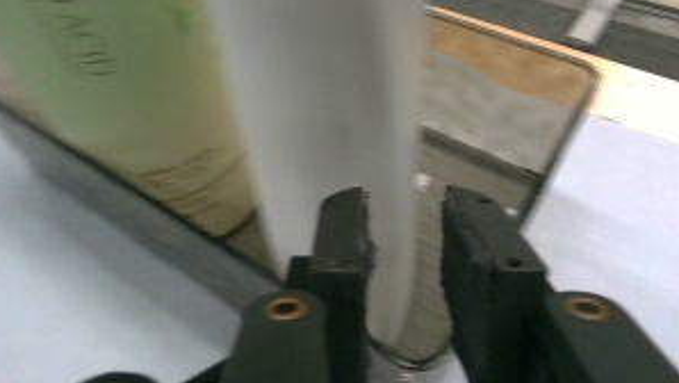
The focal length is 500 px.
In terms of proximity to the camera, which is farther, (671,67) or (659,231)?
(671,67)

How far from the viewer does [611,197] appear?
25.4 cm

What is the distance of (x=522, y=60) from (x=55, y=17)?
0.184 m

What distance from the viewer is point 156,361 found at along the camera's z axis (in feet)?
0.725

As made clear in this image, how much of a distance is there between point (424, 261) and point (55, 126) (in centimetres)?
16.8

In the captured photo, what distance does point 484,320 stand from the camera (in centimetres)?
7.5

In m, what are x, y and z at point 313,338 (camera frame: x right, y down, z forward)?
(-0.003, 0.019, 0.065)

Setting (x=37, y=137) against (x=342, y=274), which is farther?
(x=37, y=137)

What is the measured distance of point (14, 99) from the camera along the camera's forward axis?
218 mm

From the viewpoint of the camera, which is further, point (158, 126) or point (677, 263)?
point (677, 263)

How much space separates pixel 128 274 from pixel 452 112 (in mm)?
188

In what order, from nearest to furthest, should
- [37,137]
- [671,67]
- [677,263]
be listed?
1. [37,137]
2. [677,263]
3. [671,67]

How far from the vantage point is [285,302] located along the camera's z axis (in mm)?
72

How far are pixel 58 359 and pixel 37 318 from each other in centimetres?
2.6

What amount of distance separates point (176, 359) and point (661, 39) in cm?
148.6

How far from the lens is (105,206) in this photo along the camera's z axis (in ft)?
0.773

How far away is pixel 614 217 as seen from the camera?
0.810ft

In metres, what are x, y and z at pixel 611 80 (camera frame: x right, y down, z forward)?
(0.188, -0.076, 0.334)

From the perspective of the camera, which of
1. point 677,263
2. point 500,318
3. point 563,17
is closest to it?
point 500,318

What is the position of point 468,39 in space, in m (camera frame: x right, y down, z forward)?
(0.061, -0.072, 0.234)

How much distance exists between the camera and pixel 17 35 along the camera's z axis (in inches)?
6.09

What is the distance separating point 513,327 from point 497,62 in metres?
0.186

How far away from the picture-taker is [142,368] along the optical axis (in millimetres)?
220
